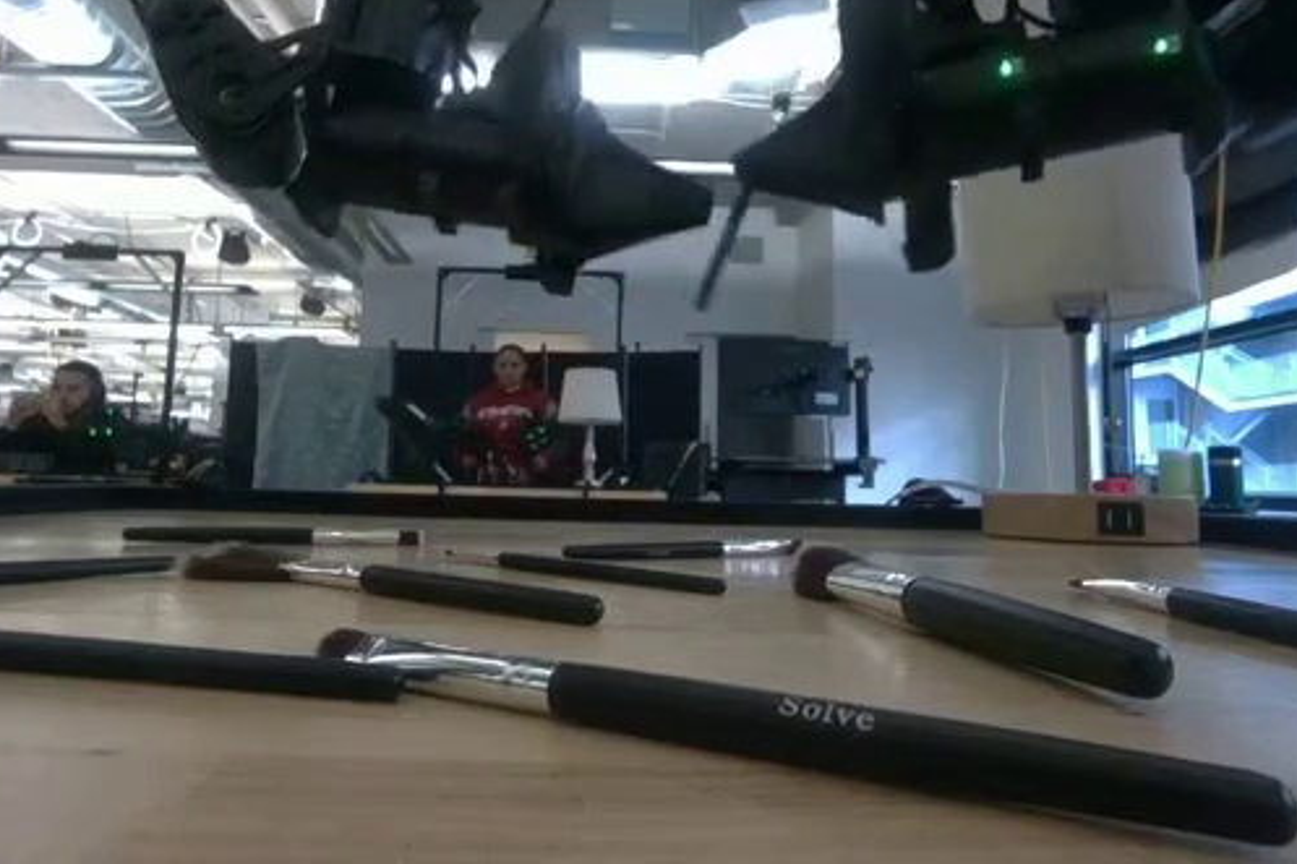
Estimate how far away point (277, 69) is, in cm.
41.6
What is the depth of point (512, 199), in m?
0.422
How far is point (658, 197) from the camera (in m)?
0.426
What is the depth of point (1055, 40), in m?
0.375
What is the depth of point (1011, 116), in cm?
38.0
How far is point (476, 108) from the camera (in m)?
0.439
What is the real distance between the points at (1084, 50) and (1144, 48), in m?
0.022
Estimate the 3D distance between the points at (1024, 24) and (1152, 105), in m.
0.067
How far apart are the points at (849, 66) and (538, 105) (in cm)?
12.8
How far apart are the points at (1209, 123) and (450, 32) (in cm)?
36.2
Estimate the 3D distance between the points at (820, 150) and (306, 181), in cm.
26.2
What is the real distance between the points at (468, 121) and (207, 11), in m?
0.139
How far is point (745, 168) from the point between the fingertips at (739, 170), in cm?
1.3
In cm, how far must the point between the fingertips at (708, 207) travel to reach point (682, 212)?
1.8
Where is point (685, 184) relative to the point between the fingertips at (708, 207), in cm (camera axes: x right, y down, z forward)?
-1.3, -0.9, -1.1
